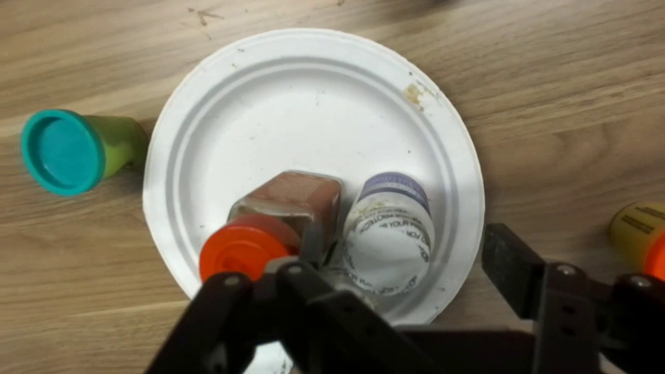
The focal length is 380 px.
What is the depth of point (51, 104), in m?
0.28
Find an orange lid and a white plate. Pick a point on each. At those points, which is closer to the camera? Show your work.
Orange lid: pixel (257, 239), depth ≈ 15.3 cm
White plate: pixel (305, 100), depth ≈ 24.0 cm
Compare the depths: 15.3 < 24.0
Closer: orange lid
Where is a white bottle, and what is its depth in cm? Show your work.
Pixel: (388, 226)
Edges: (344, 225), (432, 242)
Size in the image = √((432 - 344)² + (242 - 225)²) = 90 px
Physical size ≈ 4.0 cm
Depth = focal length · physical size / size in the image = 380 · 4.0 / 90 = 16.9 cm
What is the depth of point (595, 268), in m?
0.24
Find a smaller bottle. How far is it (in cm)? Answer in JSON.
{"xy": [296, 198], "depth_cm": 19.6}
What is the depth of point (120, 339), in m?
0.32
